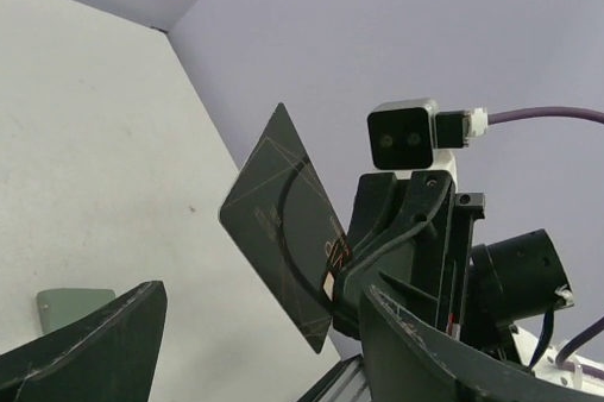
**Question:** gripper axis vs the black credit card @ x=280, y=218: inside 2 cm?
**Answer:** yep

**Question:** If the gripper moves 4.7 cm in the direction it points, is it still short of the black credit card @ x=280, y=218, or not?
**Answer:** nope

